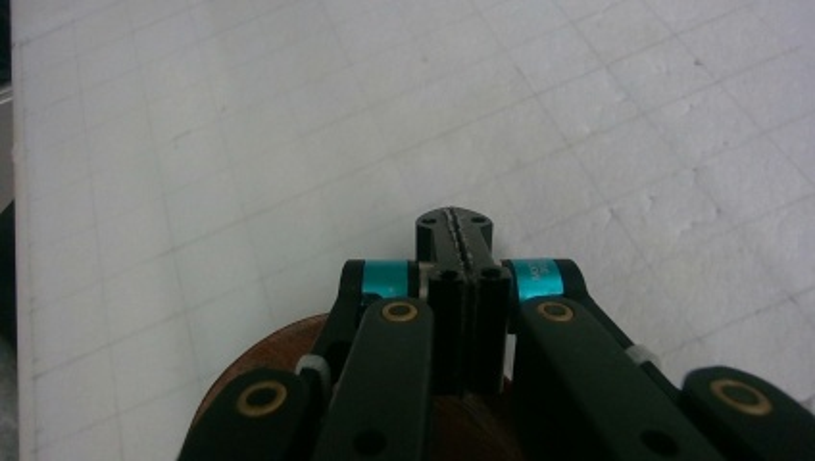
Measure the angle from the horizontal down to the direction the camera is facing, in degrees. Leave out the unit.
67
